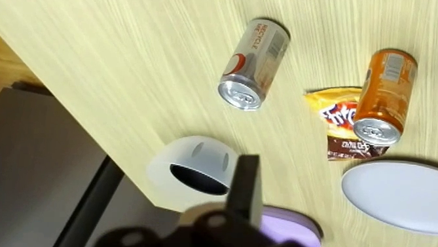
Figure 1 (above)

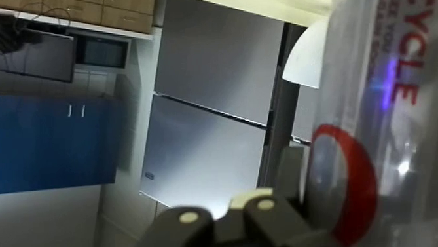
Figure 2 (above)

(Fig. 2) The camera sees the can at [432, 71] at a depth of 4.2 inches.
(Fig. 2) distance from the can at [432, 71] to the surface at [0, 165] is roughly 198.7 inches
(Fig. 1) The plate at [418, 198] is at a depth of 30.6 inches.
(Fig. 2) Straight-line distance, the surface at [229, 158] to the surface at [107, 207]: 126.3 inches.
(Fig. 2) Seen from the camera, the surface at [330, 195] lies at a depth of 4.9 inches.
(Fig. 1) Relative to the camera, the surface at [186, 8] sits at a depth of 23.8 inches.
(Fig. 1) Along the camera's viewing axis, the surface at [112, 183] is 84.9 inches out.
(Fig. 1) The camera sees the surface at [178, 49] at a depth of 27.1 inches.
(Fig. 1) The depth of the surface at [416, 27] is 18.8 inches.
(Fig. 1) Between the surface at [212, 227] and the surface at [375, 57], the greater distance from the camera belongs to the surface at [375, 57].
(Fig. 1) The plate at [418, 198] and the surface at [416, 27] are 15.8 inches apart.
